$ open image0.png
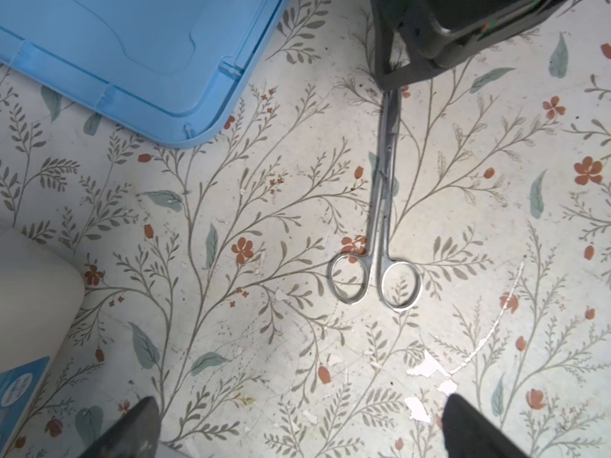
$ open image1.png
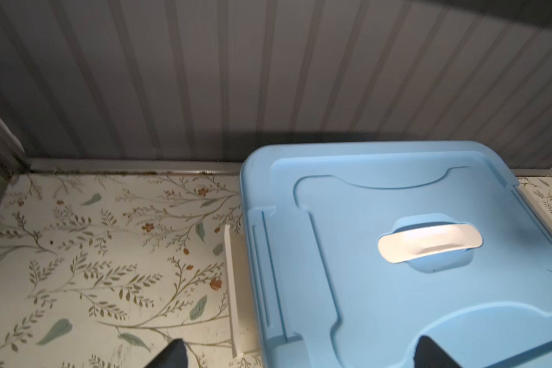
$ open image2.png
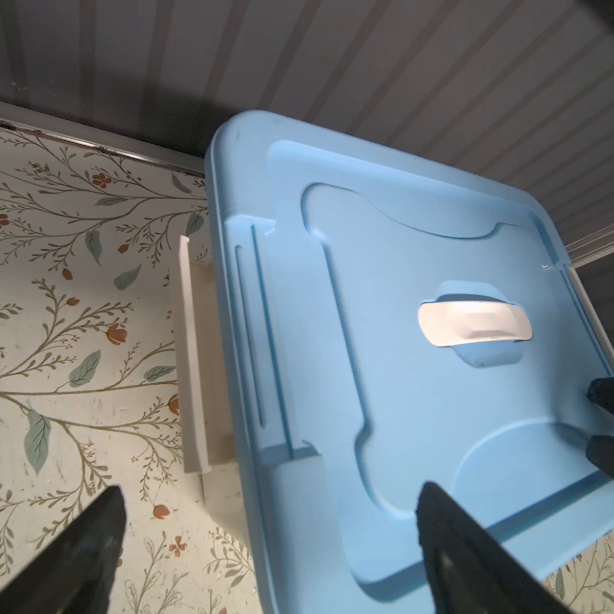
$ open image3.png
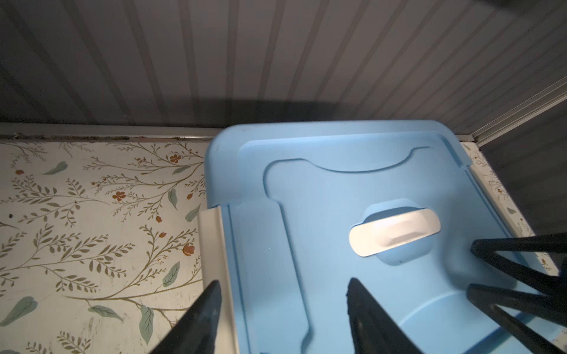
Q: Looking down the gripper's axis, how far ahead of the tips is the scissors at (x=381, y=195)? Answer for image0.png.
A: 13.6 cm
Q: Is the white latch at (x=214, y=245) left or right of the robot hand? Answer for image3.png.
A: Left
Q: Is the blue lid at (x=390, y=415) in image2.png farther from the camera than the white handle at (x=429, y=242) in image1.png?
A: Nope
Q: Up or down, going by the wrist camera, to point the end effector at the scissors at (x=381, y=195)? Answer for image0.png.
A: Up
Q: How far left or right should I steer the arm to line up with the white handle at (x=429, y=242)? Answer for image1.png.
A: 12.0 cm to the right
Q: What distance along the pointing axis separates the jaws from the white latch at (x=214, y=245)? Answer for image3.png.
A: 4.5 cm
